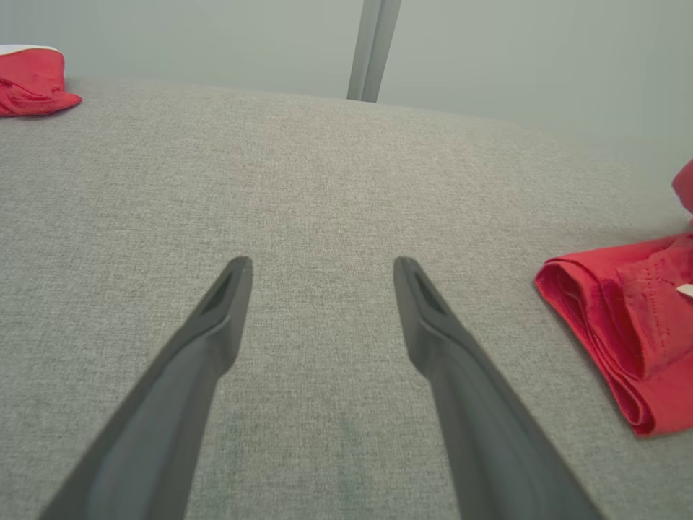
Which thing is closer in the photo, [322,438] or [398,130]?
[322,438]

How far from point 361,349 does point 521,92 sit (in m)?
0.843

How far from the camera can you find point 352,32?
0.658 meters

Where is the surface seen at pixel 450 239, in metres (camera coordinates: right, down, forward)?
(0.069, -0.014, 0.242)

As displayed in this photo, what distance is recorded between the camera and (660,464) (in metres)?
0.178

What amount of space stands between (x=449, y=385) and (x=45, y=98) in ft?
1.215

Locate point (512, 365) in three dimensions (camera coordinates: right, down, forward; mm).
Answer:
(84, 54, 189)

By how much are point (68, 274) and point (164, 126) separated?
17.1 centimetres

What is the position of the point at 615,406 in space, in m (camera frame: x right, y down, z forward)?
(0.136, 0.074, 0.188)

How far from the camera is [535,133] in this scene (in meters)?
0.439

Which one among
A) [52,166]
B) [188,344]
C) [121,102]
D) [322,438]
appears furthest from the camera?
[121,102]

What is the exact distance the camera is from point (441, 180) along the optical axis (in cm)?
29.4

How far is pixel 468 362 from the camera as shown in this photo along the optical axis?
0.072m

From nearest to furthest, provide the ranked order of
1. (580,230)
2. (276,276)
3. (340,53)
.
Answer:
(276,276) → (580,230) → (340,53)

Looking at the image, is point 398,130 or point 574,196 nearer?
point 574,196

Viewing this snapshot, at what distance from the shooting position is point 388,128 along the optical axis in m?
0.361

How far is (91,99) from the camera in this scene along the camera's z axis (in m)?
0.307

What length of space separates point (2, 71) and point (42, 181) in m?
0.158

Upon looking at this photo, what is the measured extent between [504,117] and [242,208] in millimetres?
804

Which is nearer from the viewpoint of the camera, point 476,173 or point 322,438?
point 322,438

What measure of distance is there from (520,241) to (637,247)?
6.9cm

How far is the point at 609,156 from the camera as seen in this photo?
1.406 feet

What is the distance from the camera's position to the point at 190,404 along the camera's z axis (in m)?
0.067
